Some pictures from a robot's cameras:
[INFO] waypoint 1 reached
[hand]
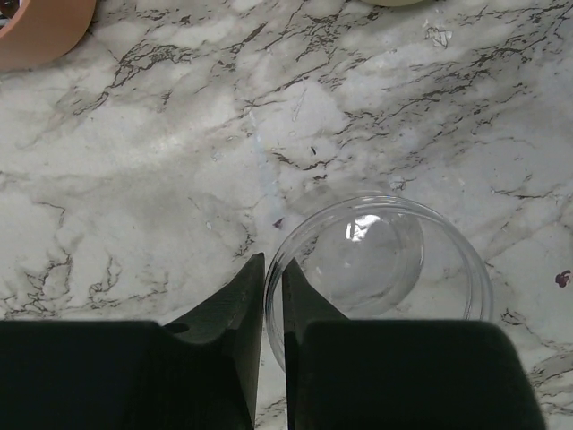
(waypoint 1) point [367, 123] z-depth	17 centimeters
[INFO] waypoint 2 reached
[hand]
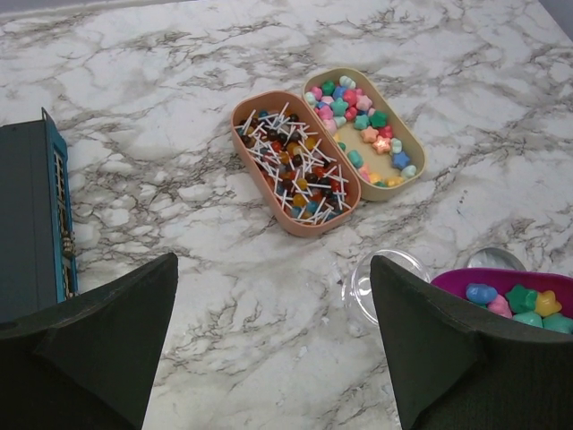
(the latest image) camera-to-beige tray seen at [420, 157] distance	45 centimeters
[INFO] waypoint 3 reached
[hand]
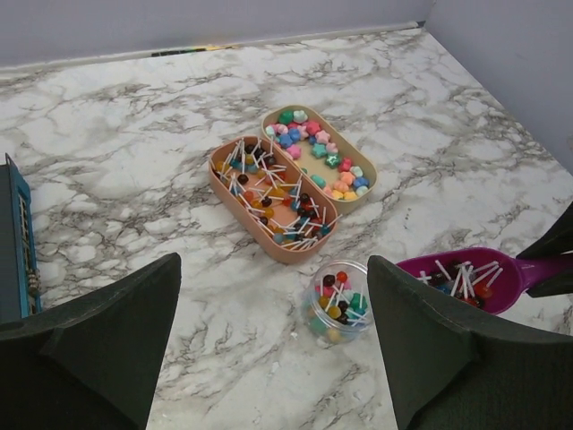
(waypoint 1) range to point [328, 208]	18 centimeters
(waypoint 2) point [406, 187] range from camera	45 centimeters
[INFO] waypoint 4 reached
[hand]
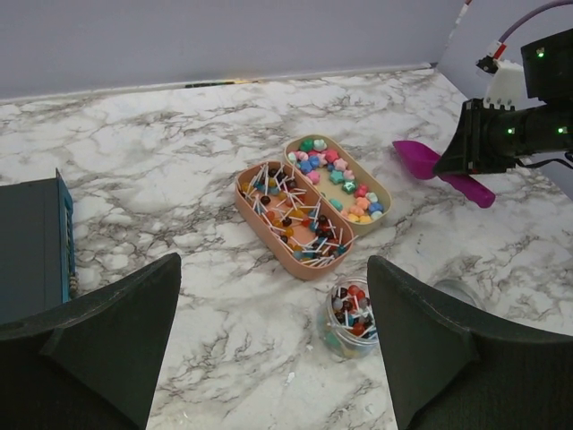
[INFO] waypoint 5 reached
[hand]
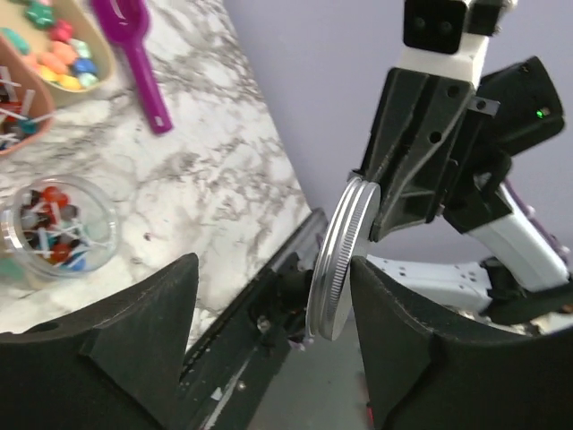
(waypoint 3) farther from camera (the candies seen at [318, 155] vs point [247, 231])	the candies seen at [318, 155]
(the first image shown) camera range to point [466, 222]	18 centimeters
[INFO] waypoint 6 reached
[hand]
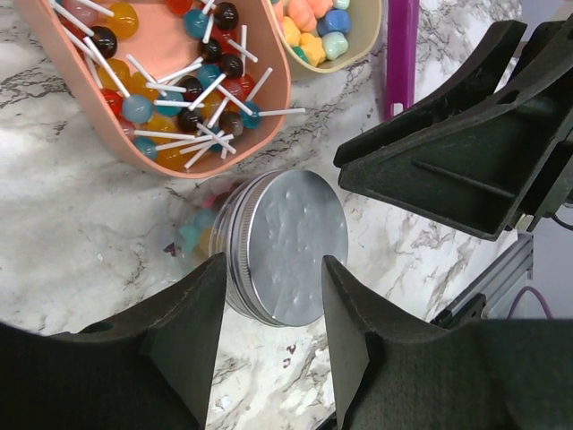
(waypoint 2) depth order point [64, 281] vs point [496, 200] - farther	point [496, 200]
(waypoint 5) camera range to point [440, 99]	23 centimeters
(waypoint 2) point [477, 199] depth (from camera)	48 centimeters
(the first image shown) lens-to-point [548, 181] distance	17 centimeters
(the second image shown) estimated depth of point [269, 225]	42 centimeters
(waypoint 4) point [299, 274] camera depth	46 centimeters
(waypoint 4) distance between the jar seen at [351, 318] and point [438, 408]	34 centimeters
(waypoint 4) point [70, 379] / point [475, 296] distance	55 centimeters
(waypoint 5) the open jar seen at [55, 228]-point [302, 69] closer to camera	the open jar seen at [55, 228]
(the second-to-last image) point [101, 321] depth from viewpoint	8 centimeters
